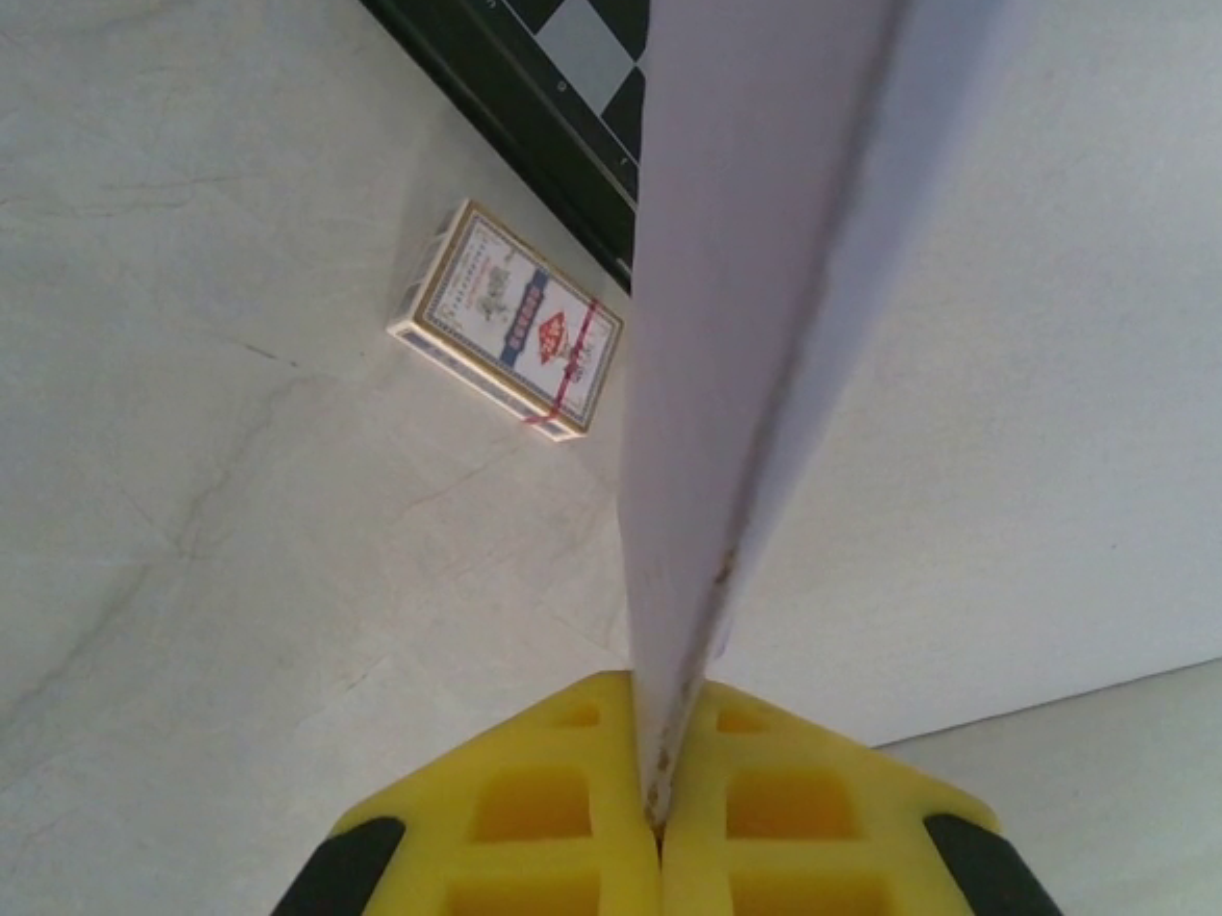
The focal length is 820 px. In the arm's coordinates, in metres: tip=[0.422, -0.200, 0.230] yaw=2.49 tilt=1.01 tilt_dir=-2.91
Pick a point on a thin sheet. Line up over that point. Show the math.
Thin sheet: at (771, 230)
Where the gripper would land: (144, 676)
Gap right in the image ≈ -0.039 m (measured in the arm's xy plane; from this camera angle, the point appears right of the landing spot)
Gap up in the image ≈ 0.030 m
Image right, in the arm's axes = (cos(yaw), sin(yaw)) = (cos(2.49), sin(2.49)) = (-0.795, 0.606)
Image up, in the arm's axes = (-sin(yaw), cos(yaw)) = (-0.606, -0.795)
Move = gap right * image right + gap up * image up = -0.039 * (-0.795, 0.606) + 0.030 * (-0.606, -0.795) = (0.013, -0.047) m
Target = tip + move = (0.422, -0.200) + (0.013, -0.047) = (0.435, -0.247) m
Length of the move = sqrt(0.013^2 + (-0.047)^2) = 0.049 m
Lined up already (within 0.02 m)? 0.049 >= 0.02, so no
